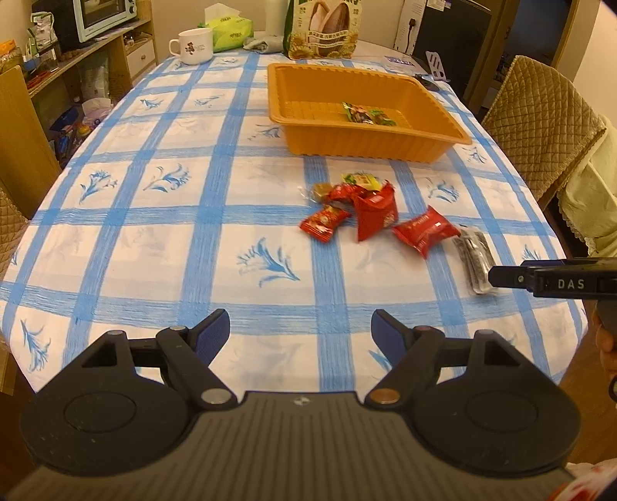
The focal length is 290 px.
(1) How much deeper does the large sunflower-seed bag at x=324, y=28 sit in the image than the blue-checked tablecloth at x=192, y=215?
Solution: 0.264 metres
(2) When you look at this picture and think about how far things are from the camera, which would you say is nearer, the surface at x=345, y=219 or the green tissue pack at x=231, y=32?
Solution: the surface at x=345, y=219
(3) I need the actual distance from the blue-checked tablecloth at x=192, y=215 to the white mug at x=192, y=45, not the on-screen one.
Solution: 0.509 metres
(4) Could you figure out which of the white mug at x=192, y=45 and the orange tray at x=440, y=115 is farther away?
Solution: the white mug
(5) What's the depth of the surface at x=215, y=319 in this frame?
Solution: 0.120 metres
